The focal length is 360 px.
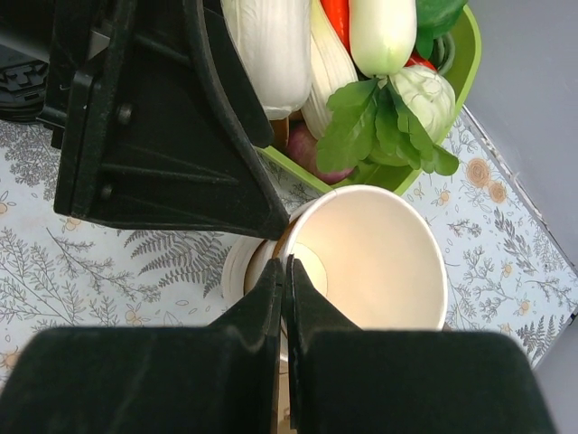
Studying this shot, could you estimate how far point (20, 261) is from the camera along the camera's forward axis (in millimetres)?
320

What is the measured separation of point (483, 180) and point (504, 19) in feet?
0.633

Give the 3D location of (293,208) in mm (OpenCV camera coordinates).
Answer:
(4, -14, 397)

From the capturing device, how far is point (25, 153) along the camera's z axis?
32.6 cm

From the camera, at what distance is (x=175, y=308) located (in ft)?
1.166

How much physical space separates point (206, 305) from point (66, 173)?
0.277 m

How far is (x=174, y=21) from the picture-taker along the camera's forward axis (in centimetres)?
9.4

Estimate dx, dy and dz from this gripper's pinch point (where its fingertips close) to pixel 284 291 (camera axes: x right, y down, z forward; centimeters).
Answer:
(0.0, 0.3, -3.8)

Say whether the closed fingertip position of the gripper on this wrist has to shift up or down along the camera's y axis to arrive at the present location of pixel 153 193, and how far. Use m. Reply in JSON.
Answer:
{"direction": "up", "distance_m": 0.029}

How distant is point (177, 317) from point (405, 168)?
27.8 cm

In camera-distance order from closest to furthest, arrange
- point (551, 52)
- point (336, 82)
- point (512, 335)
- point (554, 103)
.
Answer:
point (336, 82) < point (551, 52) < point (554, 103) < point (512, 335)

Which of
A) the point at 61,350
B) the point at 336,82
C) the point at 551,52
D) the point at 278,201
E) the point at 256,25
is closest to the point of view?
the point at 61,350

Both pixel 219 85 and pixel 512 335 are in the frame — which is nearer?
pixel 219 85

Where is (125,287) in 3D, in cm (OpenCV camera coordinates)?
(-16.0, 6.4, 34.3)

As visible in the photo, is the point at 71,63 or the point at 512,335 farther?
the point at 512,335

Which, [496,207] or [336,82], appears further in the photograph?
[496,207]

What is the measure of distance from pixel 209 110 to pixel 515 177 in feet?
1.698

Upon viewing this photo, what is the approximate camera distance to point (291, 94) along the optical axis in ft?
0.863

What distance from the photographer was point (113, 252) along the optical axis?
34.2cm

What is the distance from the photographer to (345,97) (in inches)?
11.40

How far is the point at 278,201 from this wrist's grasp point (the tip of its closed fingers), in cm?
2.8

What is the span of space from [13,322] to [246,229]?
0.970ft

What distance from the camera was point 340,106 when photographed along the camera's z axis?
285 mm

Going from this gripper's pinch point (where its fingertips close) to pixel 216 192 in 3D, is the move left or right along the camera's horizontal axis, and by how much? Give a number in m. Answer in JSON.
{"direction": "left", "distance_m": 0.027}

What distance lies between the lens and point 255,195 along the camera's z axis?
142 millimetres

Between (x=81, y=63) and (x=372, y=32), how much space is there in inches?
9.74

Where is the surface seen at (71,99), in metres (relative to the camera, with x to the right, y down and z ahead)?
(-0.059, -0.033, 0.094)
